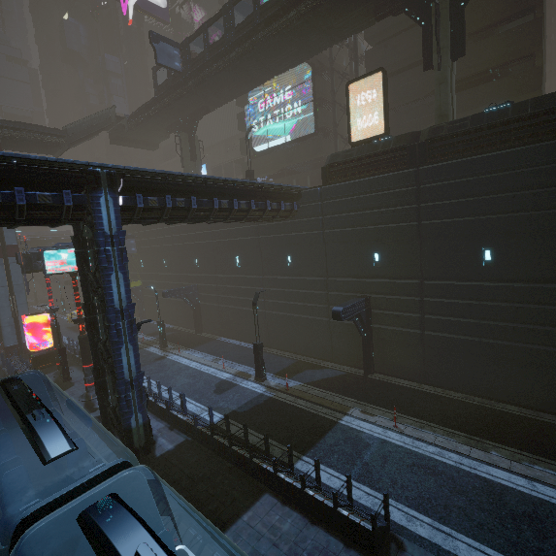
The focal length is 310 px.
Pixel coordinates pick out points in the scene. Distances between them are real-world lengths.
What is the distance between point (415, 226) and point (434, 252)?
1680mm

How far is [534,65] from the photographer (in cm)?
2143

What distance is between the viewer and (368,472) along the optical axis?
11749 millimetres

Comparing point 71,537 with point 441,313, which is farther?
point 441,313

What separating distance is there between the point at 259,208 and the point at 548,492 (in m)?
16.9

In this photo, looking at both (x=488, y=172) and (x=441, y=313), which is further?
(x=441, y=313)

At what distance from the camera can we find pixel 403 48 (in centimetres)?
2532

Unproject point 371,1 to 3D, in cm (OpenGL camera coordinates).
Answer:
(587, 1745, -1933)

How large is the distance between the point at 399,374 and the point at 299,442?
830 cm

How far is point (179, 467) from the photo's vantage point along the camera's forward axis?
12.7 m

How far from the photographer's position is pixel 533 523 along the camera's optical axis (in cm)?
936

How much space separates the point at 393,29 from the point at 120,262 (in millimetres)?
29571

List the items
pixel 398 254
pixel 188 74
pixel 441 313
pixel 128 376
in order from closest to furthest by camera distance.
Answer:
pixel 128 376
pixel 441 313
pixel 398 254
pixel 188 74

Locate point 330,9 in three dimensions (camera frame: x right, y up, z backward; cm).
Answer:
(336, 1730, -1968)

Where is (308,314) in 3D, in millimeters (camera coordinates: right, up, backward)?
(2146, -2642, -22406)

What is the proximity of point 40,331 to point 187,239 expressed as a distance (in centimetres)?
2325

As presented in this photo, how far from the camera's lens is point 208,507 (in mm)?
10684

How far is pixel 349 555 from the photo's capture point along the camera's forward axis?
28.9 feet

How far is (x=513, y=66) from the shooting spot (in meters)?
22.2

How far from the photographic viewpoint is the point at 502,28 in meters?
22.2

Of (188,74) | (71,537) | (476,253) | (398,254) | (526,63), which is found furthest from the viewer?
(188,74)

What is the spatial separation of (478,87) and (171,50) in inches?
994

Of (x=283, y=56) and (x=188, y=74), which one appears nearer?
(x=283, y=56)
